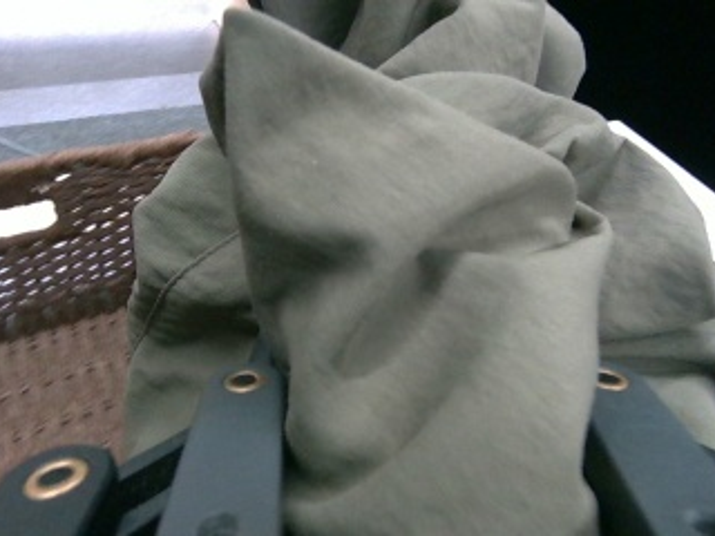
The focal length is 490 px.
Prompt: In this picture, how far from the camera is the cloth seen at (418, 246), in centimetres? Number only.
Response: 7.2

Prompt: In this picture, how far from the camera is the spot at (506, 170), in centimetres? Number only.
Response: 7.5

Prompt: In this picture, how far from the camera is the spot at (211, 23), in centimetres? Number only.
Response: 215.4

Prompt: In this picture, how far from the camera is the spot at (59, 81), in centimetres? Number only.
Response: 165.9

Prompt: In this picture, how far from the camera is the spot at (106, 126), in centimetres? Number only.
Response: 154.9

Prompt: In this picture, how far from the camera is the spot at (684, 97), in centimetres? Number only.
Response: 101.1

